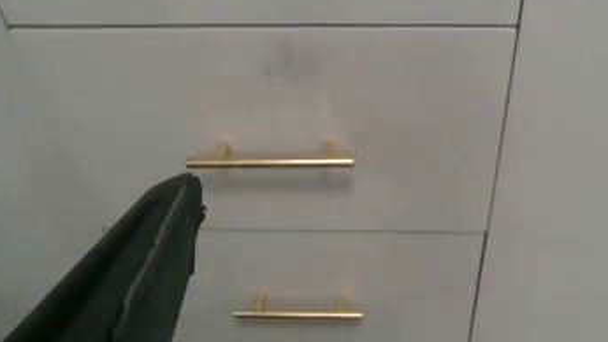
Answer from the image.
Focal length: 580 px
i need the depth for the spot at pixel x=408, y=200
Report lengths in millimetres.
Maybe 567 millimetres.

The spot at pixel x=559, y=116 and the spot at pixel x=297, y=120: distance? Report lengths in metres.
Around 0.229 metres, point to point.

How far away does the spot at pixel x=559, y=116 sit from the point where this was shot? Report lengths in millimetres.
Depth: 479 millimetres.

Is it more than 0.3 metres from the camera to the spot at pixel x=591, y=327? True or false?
true

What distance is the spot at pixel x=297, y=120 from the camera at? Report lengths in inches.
About 20.4 inches from the camera.

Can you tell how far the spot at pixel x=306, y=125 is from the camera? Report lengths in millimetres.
I'd say 521 millimetres.

